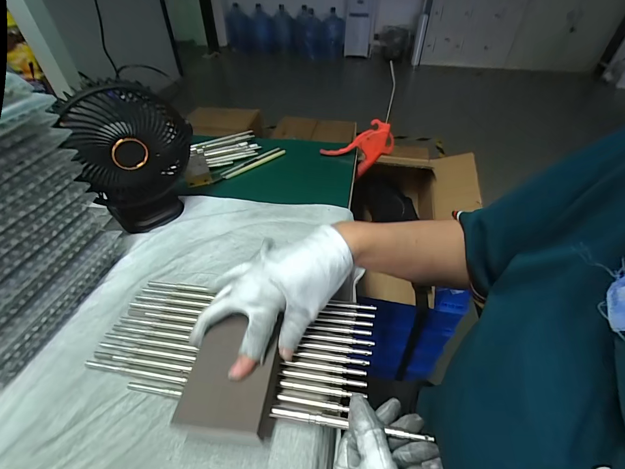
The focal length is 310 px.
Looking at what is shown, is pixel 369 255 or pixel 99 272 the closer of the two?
pixel 369 255

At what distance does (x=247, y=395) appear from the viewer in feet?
0.81

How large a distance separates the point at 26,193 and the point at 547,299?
418 millimetres

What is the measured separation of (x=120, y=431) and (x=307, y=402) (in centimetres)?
15.8

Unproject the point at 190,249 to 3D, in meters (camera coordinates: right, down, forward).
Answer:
(-0.158, 0.019, 0.406)

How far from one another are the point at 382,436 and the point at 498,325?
11.5 cm

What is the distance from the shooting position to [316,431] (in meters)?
0.26

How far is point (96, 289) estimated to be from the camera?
37.2 cm

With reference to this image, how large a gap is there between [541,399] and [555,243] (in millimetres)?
105

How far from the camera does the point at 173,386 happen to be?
0.938 feet

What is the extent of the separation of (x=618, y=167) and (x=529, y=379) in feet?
0.45

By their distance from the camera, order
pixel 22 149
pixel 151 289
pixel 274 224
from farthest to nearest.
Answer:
pixel 274 224
pixel 151 289
pixel 22 149

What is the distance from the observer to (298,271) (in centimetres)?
27.1

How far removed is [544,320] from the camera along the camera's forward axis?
190mm

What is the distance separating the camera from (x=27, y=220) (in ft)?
0.95

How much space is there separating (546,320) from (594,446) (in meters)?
0.06

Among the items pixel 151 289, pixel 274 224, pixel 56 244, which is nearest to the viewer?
pixel 56 244

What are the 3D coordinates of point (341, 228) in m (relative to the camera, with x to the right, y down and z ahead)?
(0.027, -0.006, 0.297)

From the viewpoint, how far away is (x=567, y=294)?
0.614ft

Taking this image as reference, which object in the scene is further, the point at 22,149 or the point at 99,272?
the point at 99,272

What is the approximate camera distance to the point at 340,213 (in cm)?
45.0

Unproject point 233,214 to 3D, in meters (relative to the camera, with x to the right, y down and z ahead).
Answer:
(-0.114, -0.029, 0.454)

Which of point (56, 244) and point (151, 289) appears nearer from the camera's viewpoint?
point (56, 244)
